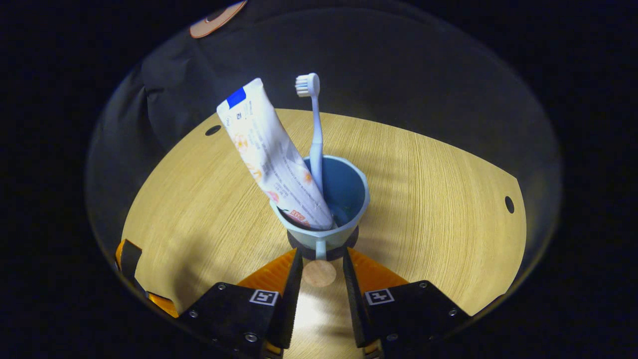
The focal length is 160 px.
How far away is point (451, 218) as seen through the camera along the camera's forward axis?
209mm

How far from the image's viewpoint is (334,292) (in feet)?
0.547

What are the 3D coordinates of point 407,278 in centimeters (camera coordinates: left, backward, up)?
(-12.6, -16.6, -15.5)

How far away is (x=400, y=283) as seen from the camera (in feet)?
0.226

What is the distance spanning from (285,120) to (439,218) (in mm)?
436

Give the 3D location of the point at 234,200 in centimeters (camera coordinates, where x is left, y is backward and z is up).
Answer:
(16.2, -27.0, -3.6)

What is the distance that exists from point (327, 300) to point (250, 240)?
15.5 cm

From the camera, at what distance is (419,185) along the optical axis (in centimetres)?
25.6

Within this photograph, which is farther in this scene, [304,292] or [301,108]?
[301,108]

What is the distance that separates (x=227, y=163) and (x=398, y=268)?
40.9 cm

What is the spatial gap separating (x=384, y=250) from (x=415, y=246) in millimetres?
52

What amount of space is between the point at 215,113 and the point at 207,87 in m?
0.167

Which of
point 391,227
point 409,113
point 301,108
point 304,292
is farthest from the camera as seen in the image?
point 301,108

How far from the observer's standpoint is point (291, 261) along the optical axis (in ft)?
0.355

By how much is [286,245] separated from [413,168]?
0.923ft

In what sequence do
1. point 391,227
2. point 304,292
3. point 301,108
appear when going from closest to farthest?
point 304,292
point 391,227
point 301,108

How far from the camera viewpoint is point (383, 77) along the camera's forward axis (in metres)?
0.220

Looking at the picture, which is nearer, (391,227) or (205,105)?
(391,227)

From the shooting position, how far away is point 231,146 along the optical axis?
36.1 centimetres

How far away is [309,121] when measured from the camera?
15.16 inches

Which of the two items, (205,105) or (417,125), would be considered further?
(205,105)

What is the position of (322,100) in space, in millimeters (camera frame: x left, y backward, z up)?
(-6, -341, 228)

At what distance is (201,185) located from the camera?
297 millimetres
